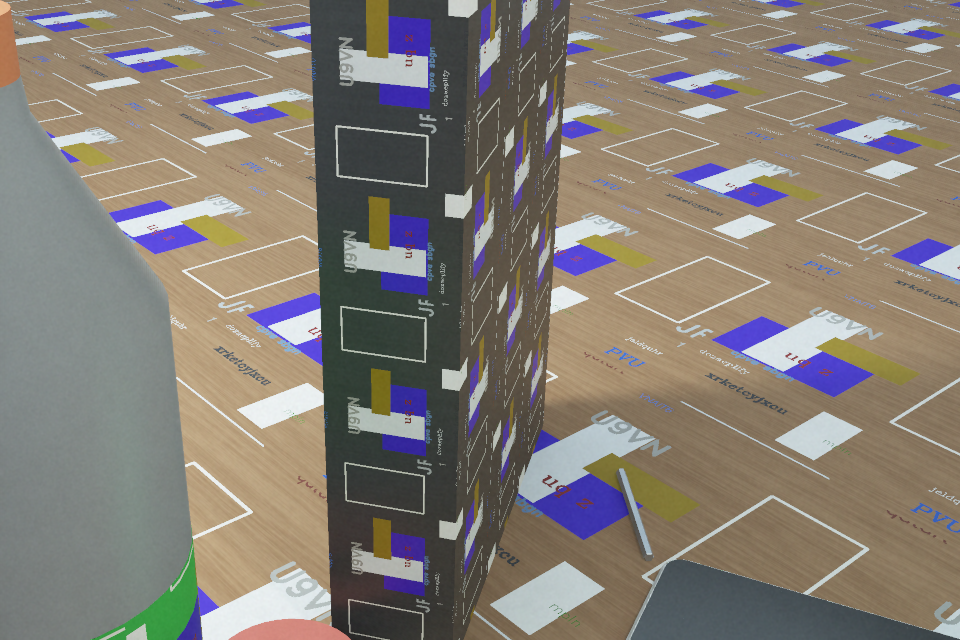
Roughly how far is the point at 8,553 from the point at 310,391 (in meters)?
0.438

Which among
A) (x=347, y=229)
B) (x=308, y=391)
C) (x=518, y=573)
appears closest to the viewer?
(x=347, y=229)

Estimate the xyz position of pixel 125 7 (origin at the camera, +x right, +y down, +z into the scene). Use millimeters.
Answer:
(-477, -420, 1605)

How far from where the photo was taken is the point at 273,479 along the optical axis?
2.125 ft

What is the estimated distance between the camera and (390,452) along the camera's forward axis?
47.9cm

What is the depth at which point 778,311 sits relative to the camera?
0.848 metres

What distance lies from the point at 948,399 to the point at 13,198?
0.621 metres

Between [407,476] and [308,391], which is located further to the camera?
[308,391]

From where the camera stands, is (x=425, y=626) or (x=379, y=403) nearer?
(x=379, y=403)

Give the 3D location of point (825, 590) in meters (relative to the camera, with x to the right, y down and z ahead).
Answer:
(0.168, 0.131, 0.579)

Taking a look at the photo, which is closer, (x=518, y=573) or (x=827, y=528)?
(x=518, y=573)

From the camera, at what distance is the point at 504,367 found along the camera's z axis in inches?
21.59

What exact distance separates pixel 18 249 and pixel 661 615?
1.193 feet

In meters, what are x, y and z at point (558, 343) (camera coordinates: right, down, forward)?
(0.052, 0.016, 0.796)

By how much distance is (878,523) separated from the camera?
2.063 feet

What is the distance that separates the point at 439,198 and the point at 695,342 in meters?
0.415

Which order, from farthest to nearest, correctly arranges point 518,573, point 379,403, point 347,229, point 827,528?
point 827,528, point 518,573, point 379,403, point 347,229

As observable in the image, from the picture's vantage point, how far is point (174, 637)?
342 mm

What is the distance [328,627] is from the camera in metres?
0.518

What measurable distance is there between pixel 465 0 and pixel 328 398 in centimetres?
16.9

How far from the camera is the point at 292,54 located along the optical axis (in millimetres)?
1419

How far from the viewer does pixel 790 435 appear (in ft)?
2.306

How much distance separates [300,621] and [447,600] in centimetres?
6.8
